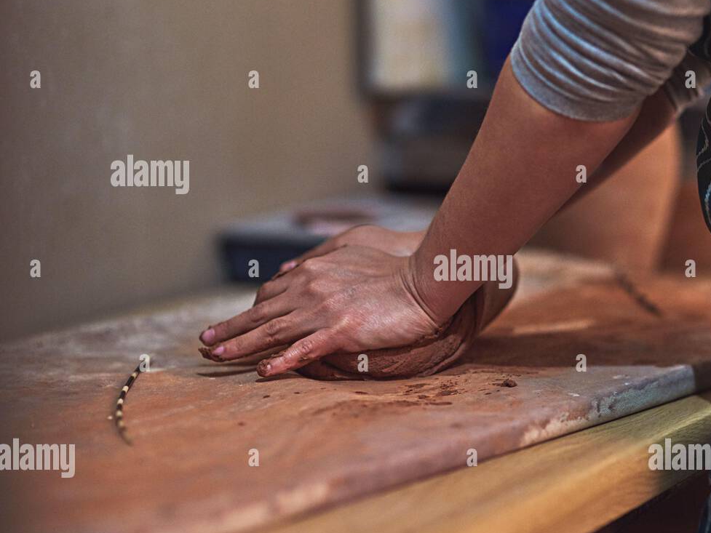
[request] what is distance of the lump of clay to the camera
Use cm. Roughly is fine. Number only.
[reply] 108
